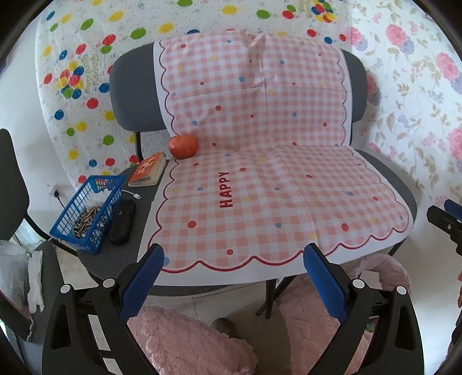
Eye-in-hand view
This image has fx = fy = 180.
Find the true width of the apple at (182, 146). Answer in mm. Best guess: 81 mm.
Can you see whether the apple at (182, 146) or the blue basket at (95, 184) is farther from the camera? The farther one is the apple.
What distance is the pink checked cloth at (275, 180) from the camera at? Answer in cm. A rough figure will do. Close to 36 cm.
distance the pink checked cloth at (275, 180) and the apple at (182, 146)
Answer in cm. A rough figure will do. Around 26 cm, point to point.
